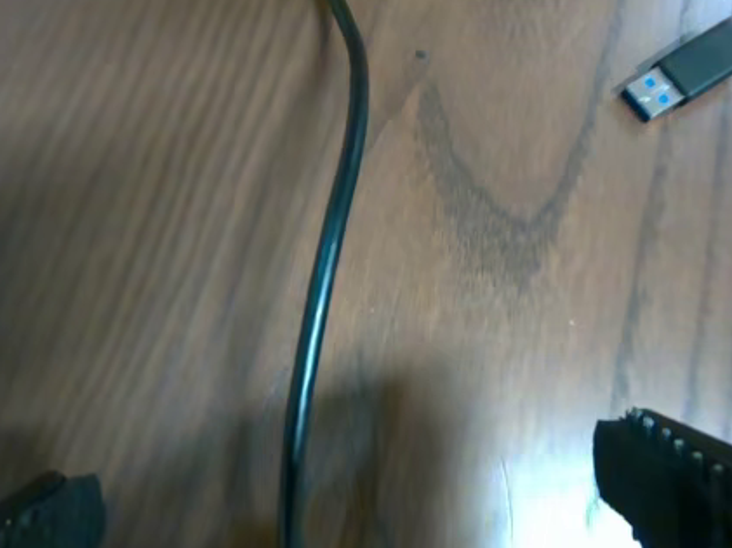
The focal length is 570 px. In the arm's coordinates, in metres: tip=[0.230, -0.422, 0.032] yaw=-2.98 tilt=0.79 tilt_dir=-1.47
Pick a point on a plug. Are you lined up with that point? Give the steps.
Plug: pixel (685, 72)
Spot straight below the gripper: (335, 466)
Gap right in the picture ~ 0.101 m
Gap up in the picture ~ 0.110 m
Picture right, in the arm's axes = (cos(yaw), sin(yaw)) = (cos(-2.98), sin(-2.98)) = (-0.987, -0.161)
Picture up, in the arm's axes = (-sin(yaw), cos(yaw)) = (0.161, -0.987)
Move = gap right * picture right + gap up * picture up = 0.101 * (-0.987, -0.161) + 0.110 * (0.161, -0.987) = (-0.082, -0.125) m
Goal = tip + move = (0.230, -0.422) + (-0.082, -0.125) = (0.148, -0.547) m
Distance to move = sqrt((-0.082)**2 + (-0.125)**2) = 0.149 m
Lined up (within 0.02 m)? 0.149 >= 0.02, so no
